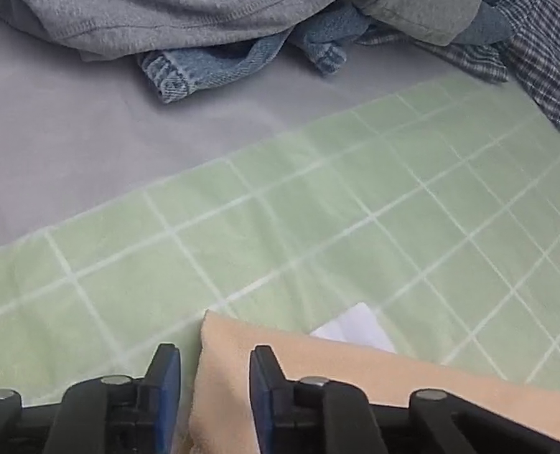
### When you look at this picture and think about how far things are from the camera, which would you say is nearer, the spot at pixel (283, 286) or the spot at pixel (89, 403)?
the spot at pixel (89, 403)

### depth of the spot at pixel (380, 319)
Roughly is fine.
~23 cm

### Along the viewing direction, how far away is the spot at pixel (332, 153)? Roughly is fine.
~28 cm

### When you look at this picture and think about how far things are from the camera, which would you say is nearer, the spot at pixel (230, 213) or the spot at pixel (444, 407)?
the spot at pixel (444, 407)

